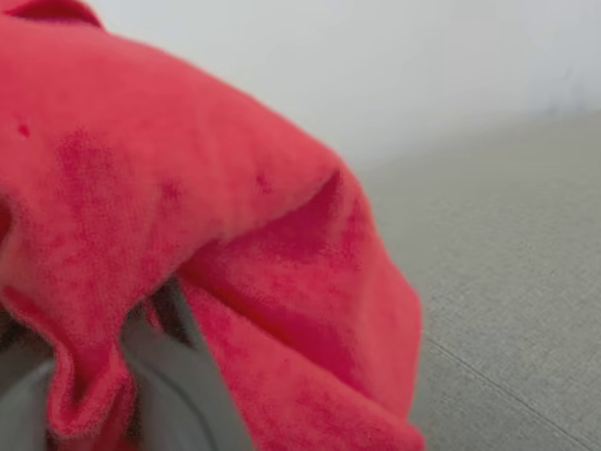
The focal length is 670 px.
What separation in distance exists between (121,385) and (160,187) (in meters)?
0.025

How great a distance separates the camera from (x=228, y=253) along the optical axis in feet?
0.349

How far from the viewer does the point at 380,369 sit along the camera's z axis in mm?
124

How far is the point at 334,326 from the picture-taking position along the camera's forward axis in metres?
0.117

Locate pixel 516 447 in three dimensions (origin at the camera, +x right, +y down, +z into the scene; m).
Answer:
(0.135, 0.145, 0.507)

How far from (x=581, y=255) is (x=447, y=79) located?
441mm

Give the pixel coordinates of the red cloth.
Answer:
[76, 123]

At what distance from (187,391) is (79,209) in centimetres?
2.4

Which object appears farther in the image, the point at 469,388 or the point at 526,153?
the point at 526,153

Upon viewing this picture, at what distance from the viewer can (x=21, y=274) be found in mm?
74

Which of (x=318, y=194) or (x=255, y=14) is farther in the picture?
(x=255, y=14)

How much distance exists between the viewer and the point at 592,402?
1.689 feet

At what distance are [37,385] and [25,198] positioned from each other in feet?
0.070

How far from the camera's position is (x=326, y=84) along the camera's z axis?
0.817 metres

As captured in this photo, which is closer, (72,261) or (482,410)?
(72,261)

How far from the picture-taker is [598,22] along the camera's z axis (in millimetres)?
1307

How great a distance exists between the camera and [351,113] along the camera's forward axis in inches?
34.84

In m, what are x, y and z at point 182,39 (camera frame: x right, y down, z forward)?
(-0.104, -0.172, 0.615)
